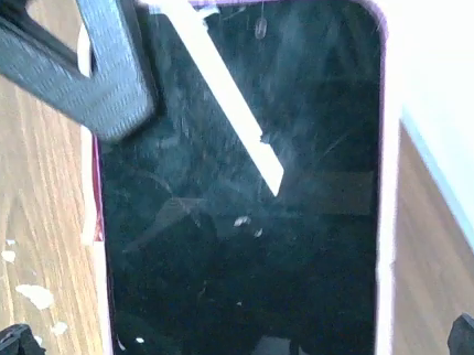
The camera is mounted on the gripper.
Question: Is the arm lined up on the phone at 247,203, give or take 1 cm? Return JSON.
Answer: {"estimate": false}

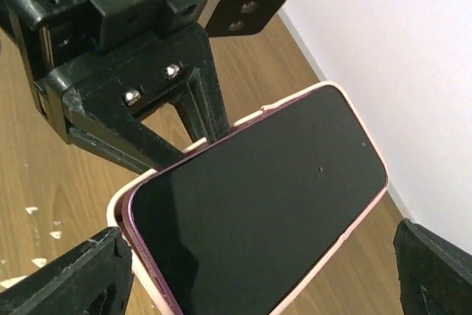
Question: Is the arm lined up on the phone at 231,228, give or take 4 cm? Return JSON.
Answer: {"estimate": true}

